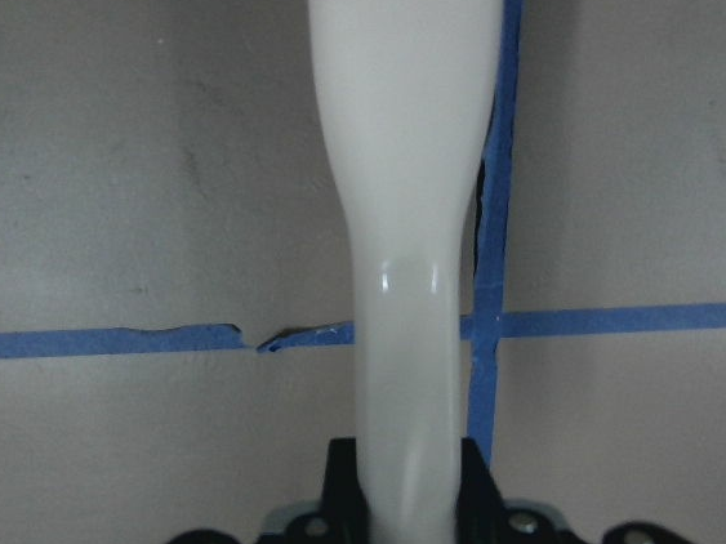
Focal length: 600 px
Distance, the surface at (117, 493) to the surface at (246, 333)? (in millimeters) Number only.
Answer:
87
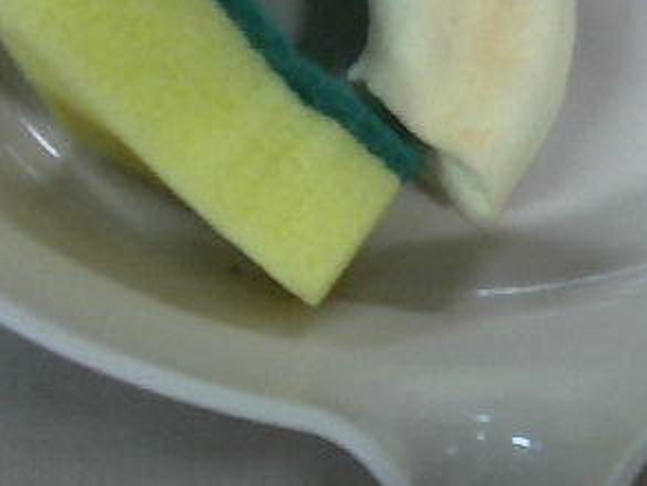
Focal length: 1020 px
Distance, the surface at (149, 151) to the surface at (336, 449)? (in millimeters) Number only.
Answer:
80
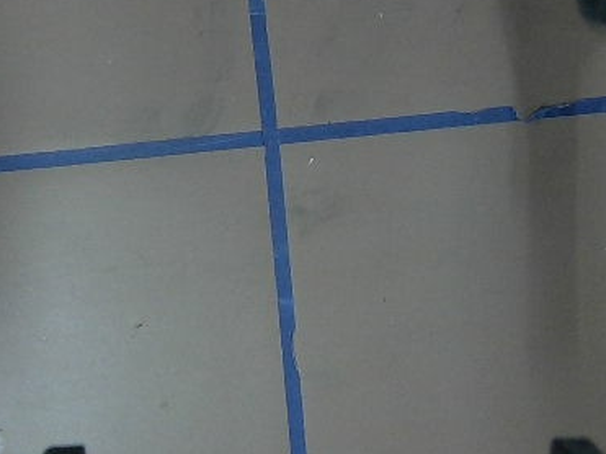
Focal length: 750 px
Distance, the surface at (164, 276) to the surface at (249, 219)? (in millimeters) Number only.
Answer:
64
